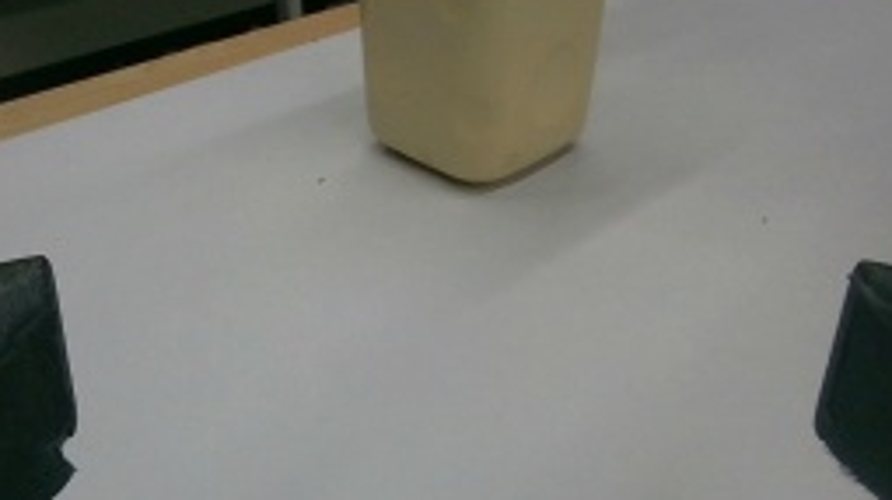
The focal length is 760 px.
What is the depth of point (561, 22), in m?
0.299
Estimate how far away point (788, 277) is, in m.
0.280
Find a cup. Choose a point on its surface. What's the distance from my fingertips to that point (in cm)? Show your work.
Where the fingertips would meet: at (425, 282), depth ≈ 10.8 cm
Cup: at (484, 29), depth ≈ 28.3 cm
Forward = object depth - fingertip depth = 28.3 - 10.8 = 17.5 cm
Right of the fingertips ≈ 3.0 cm
Down from the fingertips ≈ -10.2 cm
Distance = √(forward² + right² + down²) = √(17.5² + 3.0² + (-10.2)²) = 20.5 cm
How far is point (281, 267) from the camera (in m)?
0.292
